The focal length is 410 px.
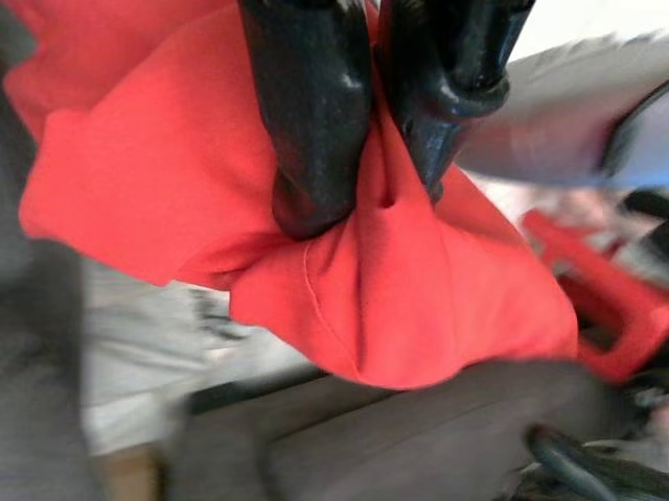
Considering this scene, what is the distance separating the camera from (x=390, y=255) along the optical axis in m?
0.07

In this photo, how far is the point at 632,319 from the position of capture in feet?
2.98

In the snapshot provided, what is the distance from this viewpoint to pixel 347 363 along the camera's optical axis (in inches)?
3.56

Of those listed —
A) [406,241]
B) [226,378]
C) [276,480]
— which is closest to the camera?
[406,241]

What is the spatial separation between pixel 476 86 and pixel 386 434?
97.9cm

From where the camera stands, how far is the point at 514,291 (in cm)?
11.9

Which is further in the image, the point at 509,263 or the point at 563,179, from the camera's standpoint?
the point at 563,179

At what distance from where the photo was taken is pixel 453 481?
3.046 ft

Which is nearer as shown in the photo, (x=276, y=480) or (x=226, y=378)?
(x=276, y=480)

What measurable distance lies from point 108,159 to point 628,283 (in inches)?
42.68

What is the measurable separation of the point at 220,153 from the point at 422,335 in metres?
0.06

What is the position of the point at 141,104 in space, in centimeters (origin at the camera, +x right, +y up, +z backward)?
(-4.2, 3.1, -8.9)

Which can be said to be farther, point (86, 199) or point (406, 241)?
point (86, 199)

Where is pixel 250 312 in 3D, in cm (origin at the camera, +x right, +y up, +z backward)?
(-2.2, -1.6, -10.5)

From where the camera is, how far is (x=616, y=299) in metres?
0.93

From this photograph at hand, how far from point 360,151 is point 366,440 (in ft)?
3.15

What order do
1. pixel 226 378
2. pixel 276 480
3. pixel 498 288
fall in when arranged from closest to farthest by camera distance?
pixel 498 288 < pixel 276 480 < pixel 226 378

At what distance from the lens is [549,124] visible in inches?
10.03

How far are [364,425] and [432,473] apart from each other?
0.587 ft

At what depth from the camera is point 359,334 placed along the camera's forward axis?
0.276ft

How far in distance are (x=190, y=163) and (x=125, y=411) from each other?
1079 mm

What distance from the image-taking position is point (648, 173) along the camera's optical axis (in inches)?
8.98

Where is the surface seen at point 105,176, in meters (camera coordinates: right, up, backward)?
(-0.053, 0.017, -0.094)
